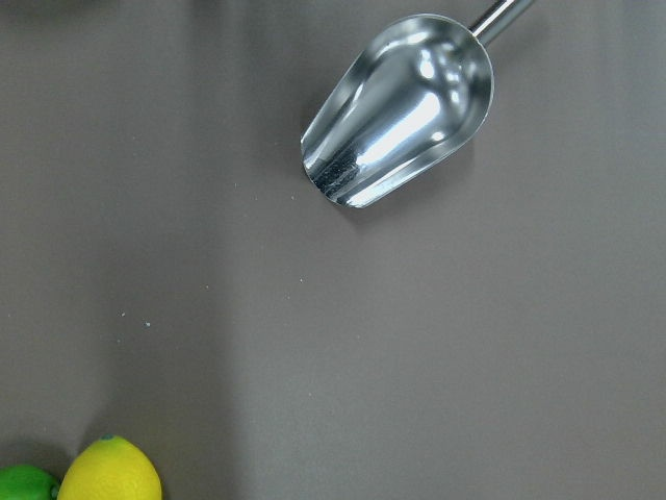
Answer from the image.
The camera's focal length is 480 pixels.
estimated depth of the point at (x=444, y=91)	35 centimetres
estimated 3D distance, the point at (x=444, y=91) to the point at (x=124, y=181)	25 centimetres
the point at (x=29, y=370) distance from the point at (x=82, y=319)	5 centimetres
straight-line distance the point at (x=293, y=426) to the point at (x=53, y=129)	29 centimetres
